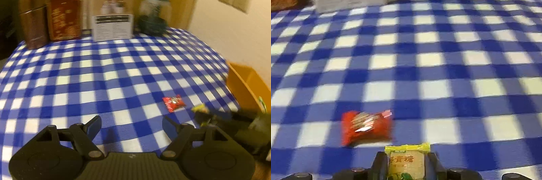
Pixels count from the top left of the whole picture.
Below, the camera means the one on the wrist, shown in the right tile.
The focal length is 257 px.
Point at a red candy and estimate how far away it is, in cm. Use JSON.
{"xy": [366, 127], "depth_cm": 20.0}
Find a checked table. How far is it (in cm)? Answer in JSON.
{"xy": [441, 73], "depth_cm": 27.1}
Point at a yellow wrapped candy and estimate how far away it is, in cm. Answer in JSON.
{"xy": [406, 173], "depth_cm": 13.2}
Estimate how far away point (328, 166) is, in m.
0.186
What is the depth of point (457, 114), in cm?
22.3
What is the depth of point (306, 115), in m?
0.232
